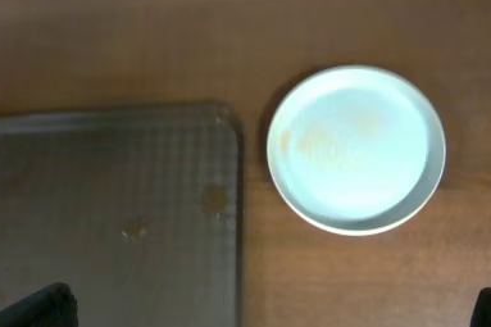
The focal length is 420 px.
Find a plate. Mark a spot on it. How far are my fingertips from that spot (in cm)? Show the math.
Where the fingertips would meet: at (271, 307), depth ≈ 9.5 cm
Plate: at (357, 149), depth ≈ 47.2 cm
Ahead = object depth − fingertip depth = 47.2 − 9.5 = 37.7 cm
Right of the fingertips ≈ 9.7 cm
Down from the fingertips ≈ -4.1 cm
Straight-line distance = √(ahead² + right² + down²) = √(37.7² + 9.7² + (-4.1)²) = 39.1 cm
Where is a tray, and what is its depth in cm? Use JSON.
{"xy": [69, 234], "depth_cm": 48.1}
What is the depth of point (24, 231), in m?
0.489
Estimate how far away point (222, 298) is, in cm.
43.8
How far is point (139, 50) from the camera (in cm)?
55.9
